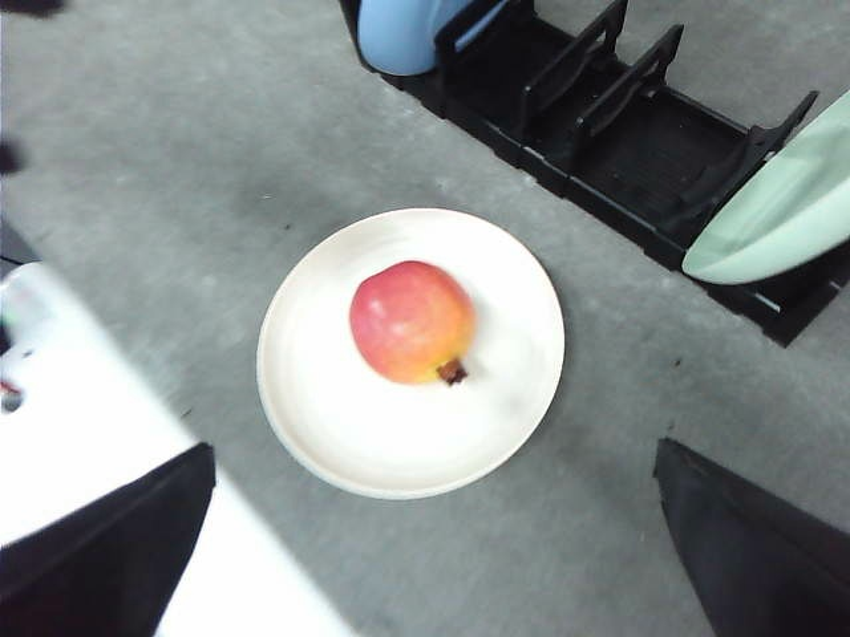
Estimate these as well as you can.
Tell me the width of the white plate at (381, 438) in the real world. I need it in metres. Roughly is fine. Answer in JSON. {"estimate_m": 0.20}
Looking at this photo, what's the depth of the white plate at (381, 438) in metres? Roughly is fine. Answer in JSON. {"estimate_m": 0.39}
